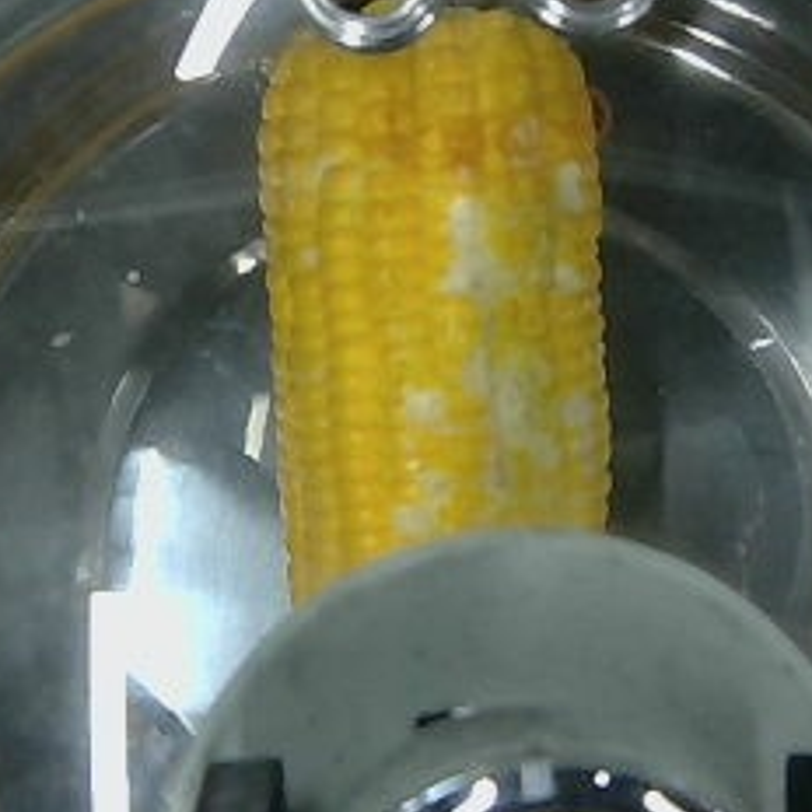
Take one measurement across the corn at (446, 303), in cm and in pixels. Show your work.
True span ≈ 4.9 cm
Edges: (272, 312), (604, 296)
Span in pixels = √((604 − 272)² + (312 − 296)²) = 332 px
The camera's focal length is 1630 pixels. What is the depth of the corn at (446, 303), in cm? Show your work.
Distance from the camera = focal length × true span / span in pixels = 1630 × 4.9 / 332 = 24.1 cm
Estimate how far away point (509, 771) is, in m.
0.126
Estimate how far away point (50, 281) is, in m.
0.231
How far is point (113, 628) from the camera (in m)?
0.254
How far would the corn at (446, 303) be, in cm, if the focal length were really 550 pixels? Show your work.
Distance from the camera = focal length × true span / span in pixels = 550 × 4.9 / 332 = 8.1 cm
